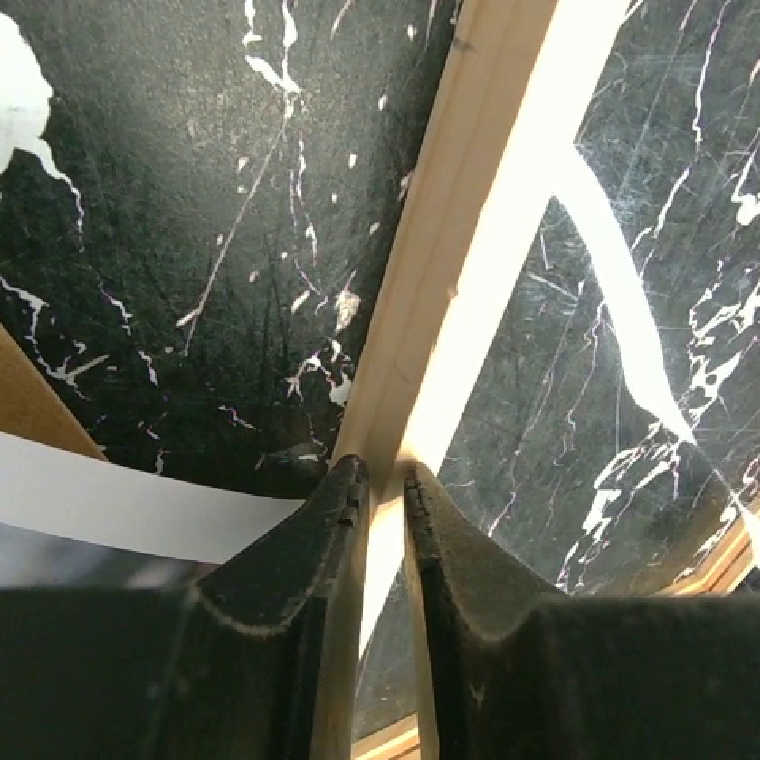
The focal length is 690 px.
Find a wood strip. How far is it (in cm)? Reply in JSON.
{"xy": [532, 43], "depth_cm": 10.1}
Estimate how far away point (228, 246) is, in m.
0.114
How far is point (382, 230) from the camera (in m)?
0.129
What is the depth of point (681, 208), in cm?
17.7
